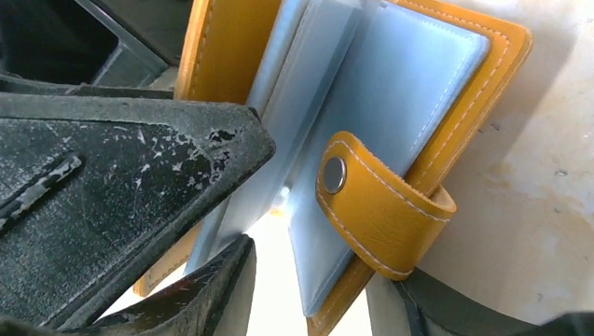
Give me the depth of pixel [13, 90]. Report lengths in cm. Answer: 13.2
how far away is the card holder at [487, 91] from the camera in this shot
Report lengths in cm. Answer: 8.3
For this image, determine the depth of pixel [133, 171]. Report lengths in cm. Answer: 7.9
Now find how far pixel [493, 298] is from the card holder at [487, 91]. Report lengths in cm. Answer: 6.9
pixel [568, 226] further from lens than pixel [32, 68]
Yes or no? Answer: No.
